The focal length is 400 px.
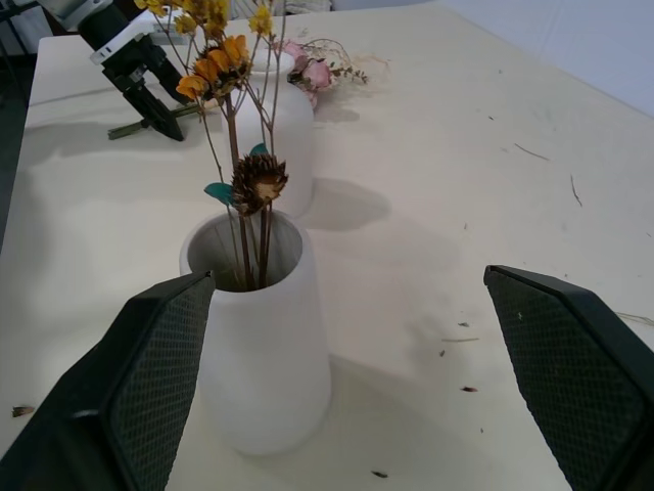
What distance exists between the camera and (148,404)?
0.065 meters

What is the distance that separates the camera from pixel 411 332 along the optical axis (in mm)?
280

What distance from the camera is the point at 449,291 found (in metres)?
0.308

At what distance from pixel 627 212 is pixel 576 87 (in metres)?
0.297

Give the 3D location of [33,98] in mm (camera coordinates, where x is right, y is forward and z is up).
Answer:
(-384, 529, 194)

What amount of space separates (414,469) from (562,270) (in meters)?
0.210

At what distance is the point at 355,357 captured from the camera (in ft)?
0.872

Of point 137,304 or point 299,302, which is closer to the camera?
point 137,304

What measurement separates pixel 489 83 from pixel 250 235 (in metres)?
0.542

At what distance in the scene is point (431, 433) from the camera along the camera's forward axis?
230 mm

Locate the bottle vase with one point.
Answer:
[295, 128]

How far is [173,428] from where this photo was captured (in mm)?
74

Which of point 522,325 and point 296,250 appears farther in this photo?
point 296,250

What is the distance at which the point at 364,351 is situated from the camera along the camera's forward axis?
0.269 metres

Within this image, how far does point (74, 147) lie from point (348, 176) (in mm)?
309

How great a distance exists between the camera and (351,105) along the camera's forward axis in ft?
1.709

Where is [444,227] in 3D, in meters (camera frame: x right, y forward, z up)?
(0.110, 0.364, 0.016)
